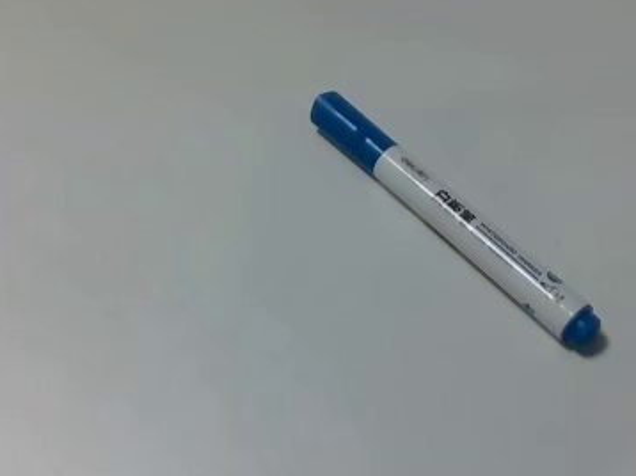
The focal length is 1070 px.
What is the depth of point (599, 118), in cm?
42.7
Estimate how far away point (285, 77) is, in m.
0.43
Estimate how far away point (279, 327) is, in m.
0.38
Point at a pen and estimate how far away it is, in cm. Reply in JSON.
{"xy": [478, 240], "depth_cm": 37.9}
